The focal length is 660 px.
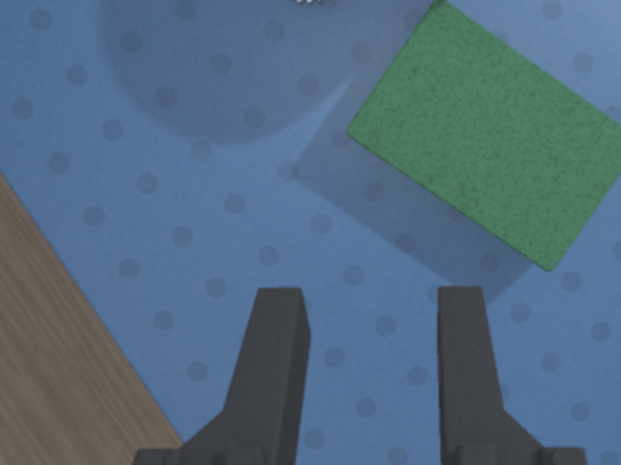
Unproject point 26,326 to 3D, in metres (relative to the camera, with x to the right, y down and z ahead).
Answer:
(-0.296, 0.098, 0.772)

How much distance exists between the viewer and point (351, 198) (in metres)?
0.302

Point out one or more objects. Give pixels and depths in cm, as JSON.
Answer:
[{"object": "sponge", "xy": [493, 135], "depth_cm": 26.5}]

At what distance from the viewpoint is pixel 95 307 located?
32.1 centimetres

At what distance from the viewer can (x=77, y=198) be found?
0.315 m

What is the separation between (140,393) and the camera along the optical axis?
0.897m

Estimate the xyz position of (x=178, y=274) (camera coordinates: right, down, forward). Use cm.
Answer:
(-5.8, 1.8, 31.5)

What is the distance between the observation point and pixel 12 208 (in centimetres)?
87.7

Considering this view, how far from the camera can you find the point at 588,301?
29.6 centimetres

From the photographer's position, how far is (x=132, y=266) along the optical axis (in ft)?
1.039

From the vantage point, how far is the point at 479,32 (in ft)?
0.853
